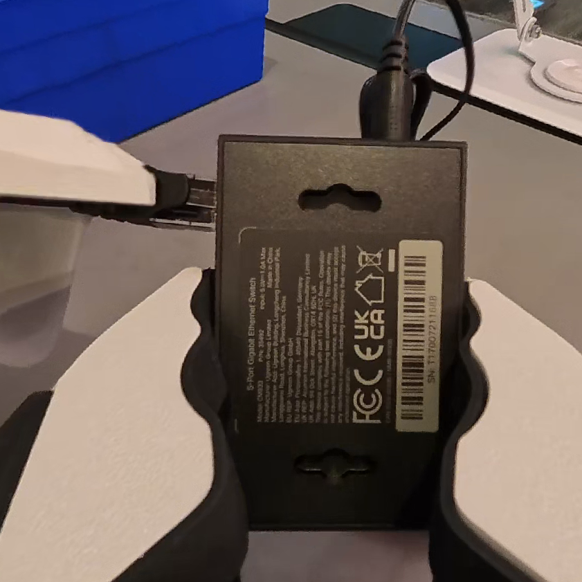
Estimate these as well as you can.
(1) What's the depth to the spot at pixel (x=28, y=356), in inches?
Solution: 6.2 in
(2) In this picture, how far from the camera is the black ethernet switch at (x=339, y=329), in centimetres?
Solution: 11.4 cm
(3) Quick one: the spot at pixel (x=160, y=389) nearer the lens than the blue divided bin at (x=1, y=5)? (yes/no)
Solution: yes
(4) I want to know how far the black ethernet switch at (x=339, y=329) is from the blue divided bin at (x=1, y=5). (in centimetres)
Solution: 27.7 cm
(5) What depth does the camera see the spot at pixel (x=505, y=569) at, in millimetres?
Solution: 61 mm
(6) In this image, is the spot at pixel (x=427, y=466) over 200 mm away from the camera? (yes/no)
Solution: no
